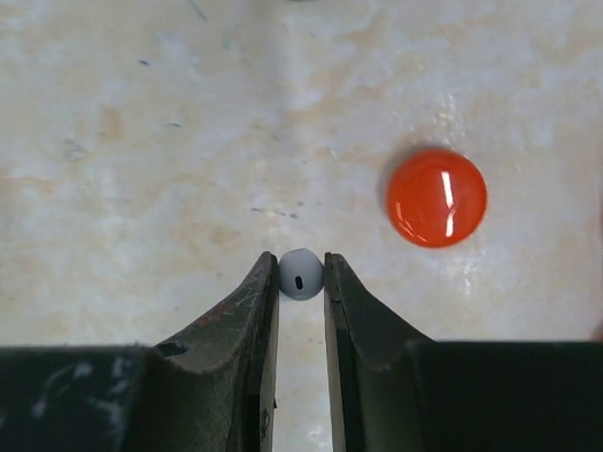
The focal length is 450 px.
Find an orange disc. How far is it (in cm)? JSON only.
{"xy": [437, 189], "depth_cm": 21.2}
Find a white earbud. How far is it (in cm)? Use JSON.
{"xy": [301, 270], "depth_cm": 13.8}
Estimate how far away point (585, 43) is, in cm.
21.4
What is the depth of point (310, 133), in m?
0.230
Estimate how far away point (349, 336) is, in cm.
8.0
